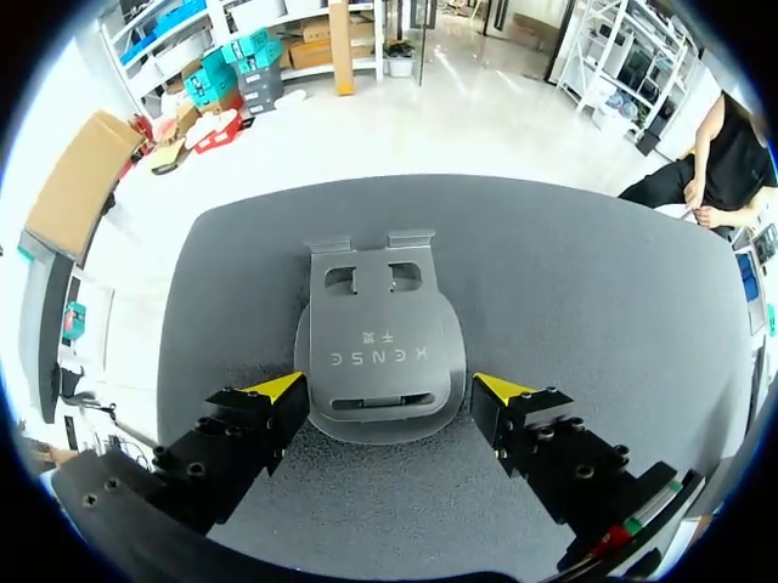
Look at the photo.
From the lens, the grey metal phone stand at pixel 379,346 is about 102 millimetres away.
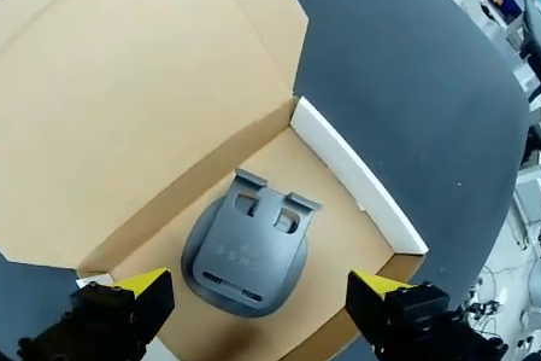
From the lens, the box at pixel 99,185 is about 121 millimetres away.
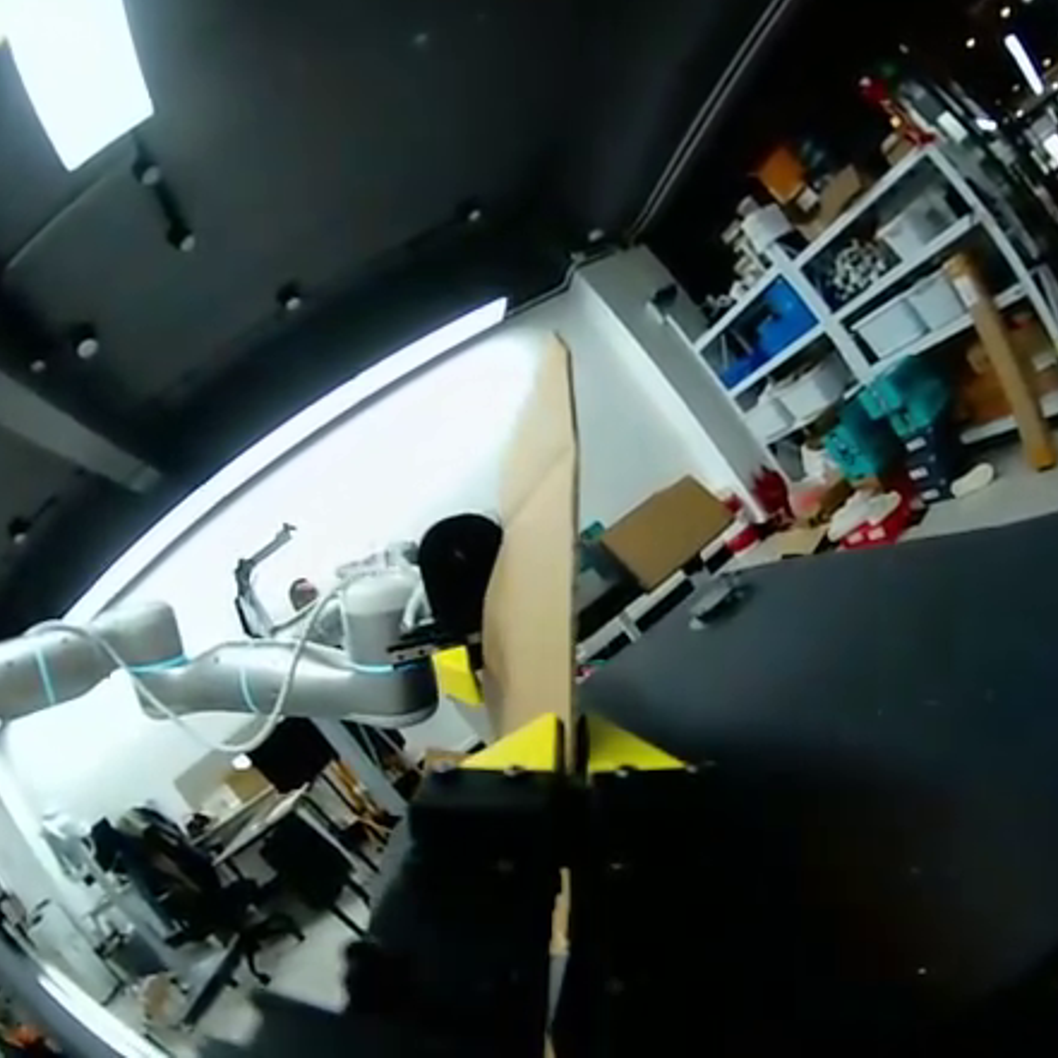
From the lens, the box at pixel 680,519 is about 1416 millimetres away.
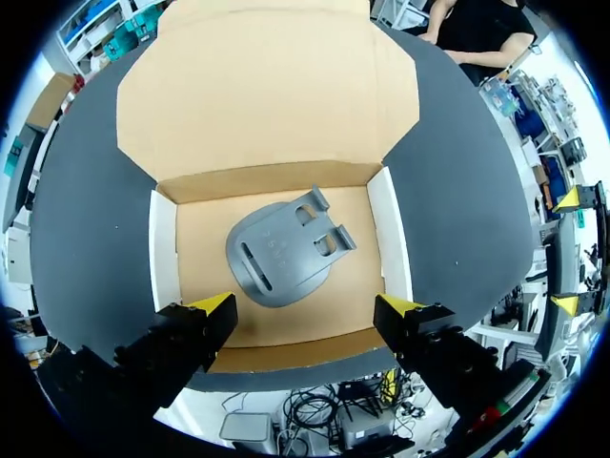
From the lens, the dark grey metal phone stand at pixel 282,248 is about 149 millimetres away.
